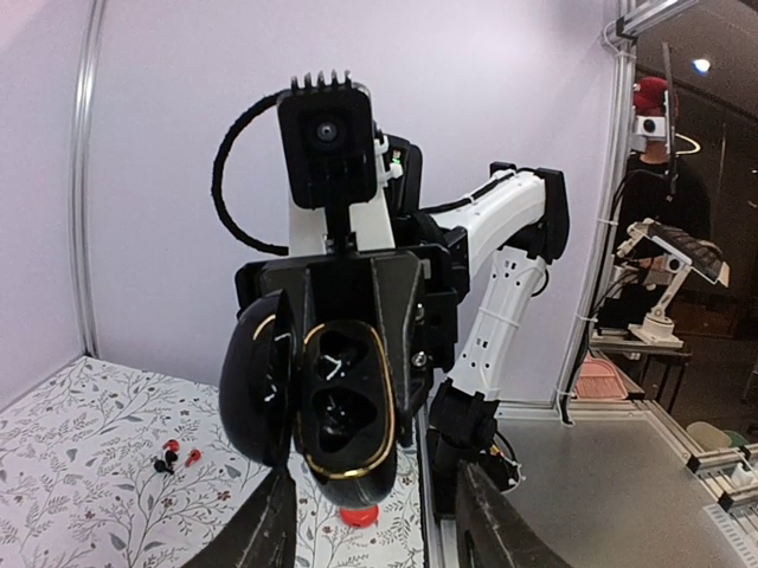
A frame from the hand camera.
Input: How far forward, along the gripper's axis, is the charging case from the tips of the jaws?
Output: 1.1cm.
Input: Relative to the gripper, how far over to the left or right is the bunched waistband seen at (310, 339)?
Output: Can't see any bunched waistband.
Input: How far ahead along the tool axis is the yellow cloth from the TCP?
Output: Not in the image.
